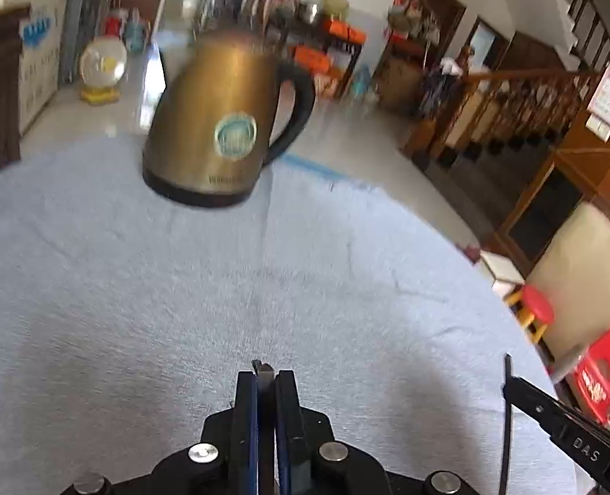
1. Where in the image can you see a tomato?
Can't see any tomato.
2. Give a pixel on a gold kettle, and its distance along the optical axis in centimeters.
225,119, 38.7 cm
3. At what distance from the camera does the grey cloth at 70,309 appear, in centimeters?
26.0
